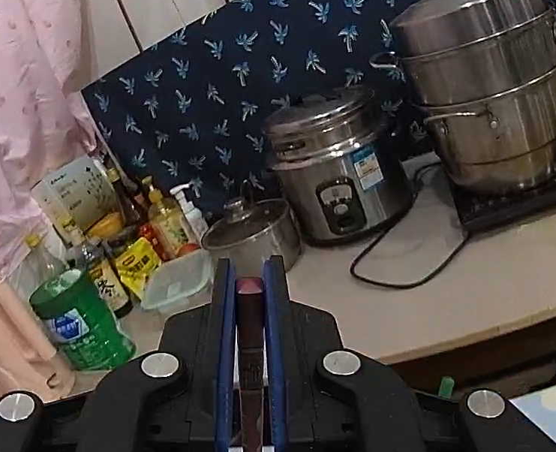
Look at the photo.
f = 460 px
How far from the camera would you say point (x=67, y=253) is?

approx. 106.0 centimetres

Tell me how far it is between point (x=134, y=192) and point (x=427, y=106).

approx. 76.4 centimetres

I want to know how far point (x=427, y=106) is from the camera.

approx. 70.6 centimetres

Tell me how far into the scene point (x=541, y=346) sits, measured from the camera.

approx. 63.5 centimetres

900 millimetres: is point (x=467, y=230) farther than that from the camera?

no

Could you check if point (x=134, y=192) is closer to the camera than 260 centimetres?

yes

